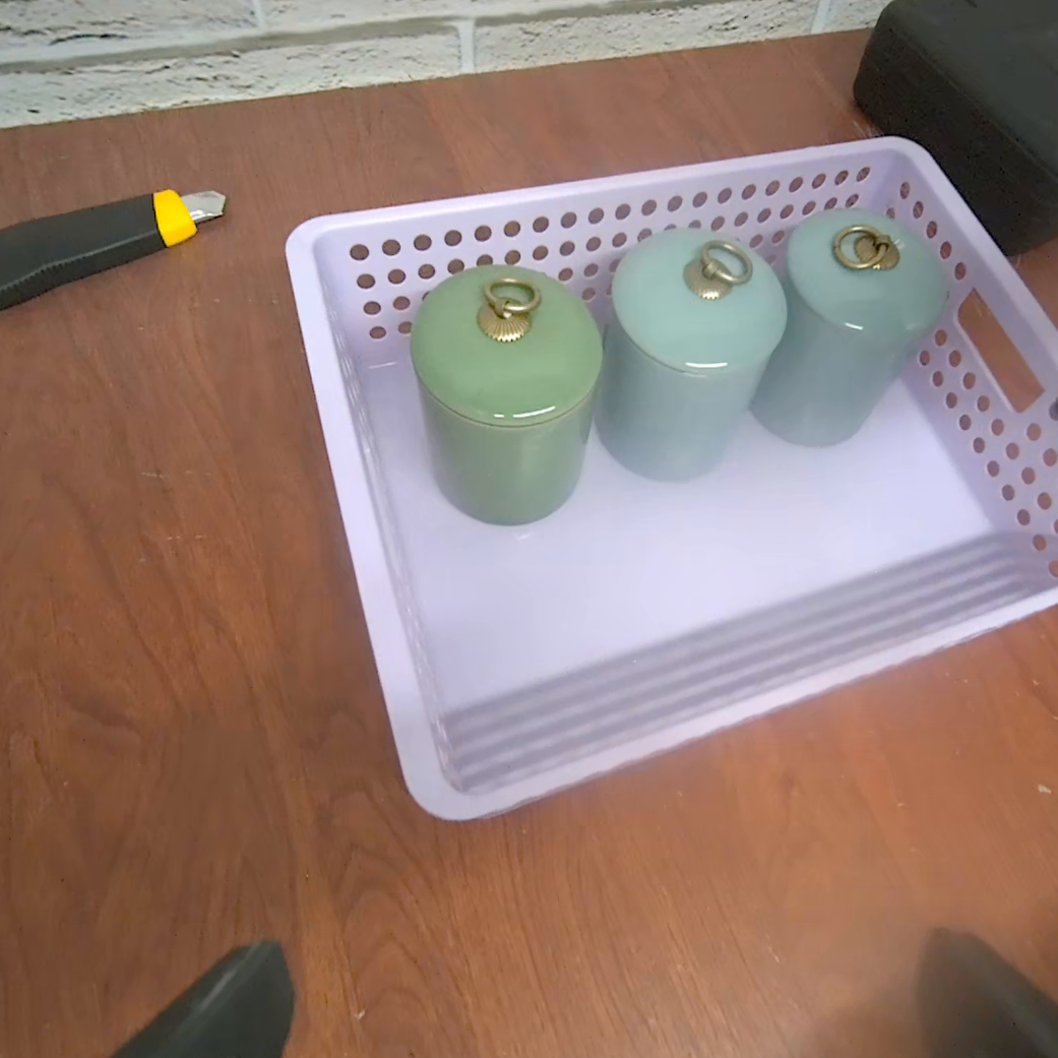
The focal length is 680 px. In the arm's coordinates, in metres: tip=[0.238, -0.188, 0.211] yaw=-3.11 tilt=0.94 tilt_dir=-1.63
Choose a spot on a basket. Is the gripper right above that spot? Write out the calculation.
Basket: at (580, 639)
Spot straight below the gripper: (548, 947)
Error right in the picture ~ 0.011 m
Error up in the picture ~ 0.123 m
Picture right, in the arm's axes = (cos(yaw), sin(yaw)) = (cos(-3.11), sin(-3.11)) = (-1.000, -0.032)
Picture up, in the arm's axes = (-sin(yaw), cos(yaw)) = (0.032, -1.000)
Move = error right * picture right + error up * picture up = 0.011 * (-1.000, -0.032) + 0.123 * (0.032, -1.000) = (-0.007, -0.123) m
New position = tip + move = (0.238, -0.188) + (-0.007, -0.123) = (0.231, -0.311) m
Length of the move = sqrt((-0.007)**2 + (-0.123)**2) = 0.123 m
Lined up (within 0.02 m)? 0.123 >= 0.02, so no
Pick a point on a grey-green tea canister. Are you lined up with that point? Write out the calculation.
Grey-green tea canister: at (506, 351)
Spot straight below the gripper: (548, 947)
Error right in the picture ~ -0.029 m
Error up in the picture ~ 0.201 m
Picture right, in the arm's axes = (cos(yaw), sin(yaw)) = (cos(-3.11), sin(-3.11)) = (-1.000, -0.032)
Picture up, in the arm's axes = (-sin(yaw), cos(yaw)) = (0.032, -1.000)
Move = error right * picture right + error up * picture up = -0.029 * (-1.000, -0.032) + 0.201 * (0.032, -1.000) = (0.035, -0.200) m
New position = tip + move = (0.238, -0.188) + (0.035, -0.200) = (0.273, -0.388) m
Length of the move = sqrt(0.035**2 + (-0.200)**2) = 0.203 m
Lined up (within 0.02 m)? 0.203 >= 0.02, so no
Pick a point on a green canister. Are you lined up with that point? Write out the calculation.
Green canister: at (865, 274)
Spot straight below the gripper: (548, 947)
Error right in the picture ~ 0.132 m
Error up in the picture ~ 0.260 m
Picture right, in the arm's axes = (cos(yaw), sin(yaw)) = (cos(-3.11), sin(-3.11)) = (-1.000, -0.032)
Picture up, in the arm's axes = (-sin(yaw), cos(yaw)) = (0.032, -1.000)
Move = error right * picture right + error up * picture up = 0.132 * (-1.000, -0.032) + 0.260 * (0.032, -1.000) = (-0.124, -0.264) m
New position = tip + move = (0.238, -0.188) + (-0.124, -0.264) = (0.114, -0.452) m
Length of the move = sqrt((-0.124)**2 + (-0.264)**2) = 0.292 m
Lined up (within 0.02 m)? 0.292 >= 0.02, so no
